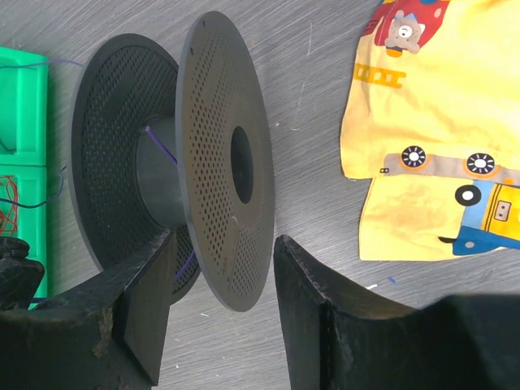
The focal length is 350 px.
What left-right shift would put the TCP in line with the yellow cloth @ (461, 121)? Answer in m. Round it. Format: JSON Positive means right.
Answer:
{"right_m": 0.18}
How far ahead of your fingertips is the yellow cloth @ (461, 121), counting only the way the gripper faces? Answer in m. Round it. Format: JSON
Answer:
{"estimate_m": 0.13}
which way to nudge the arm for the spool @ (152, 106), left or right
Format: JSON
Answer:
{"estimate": "left"}
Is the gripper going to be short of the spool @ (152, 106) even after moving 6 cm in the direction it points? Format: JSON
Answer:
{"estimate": true}
